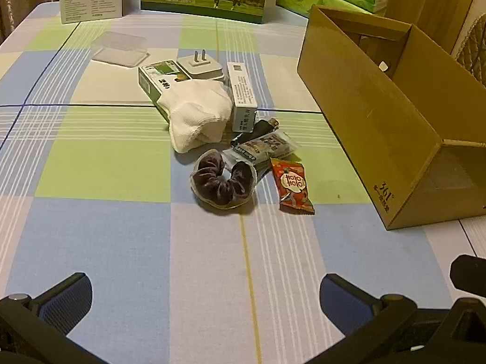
1. What's the actual width across the red snack packet?
3.3 centimeters
2. Which sits further from the lens, the red snack packet or the green-and-white carton?
the green-and-white carton
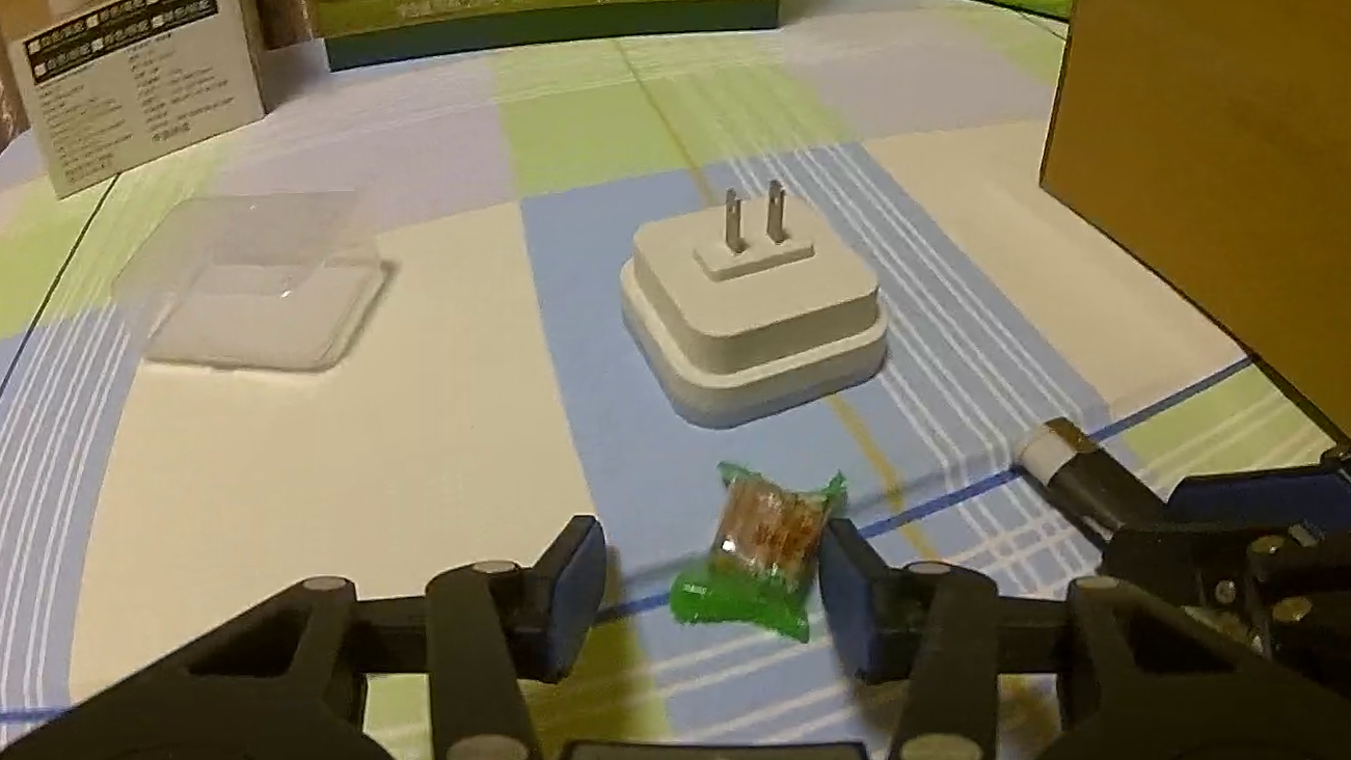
3. What's the actual width across the white plug adapter?
6.3 centimeters
4. Which sits further from the lens, the green-wrapped candy or the white plug adapter?
the white plug adapter
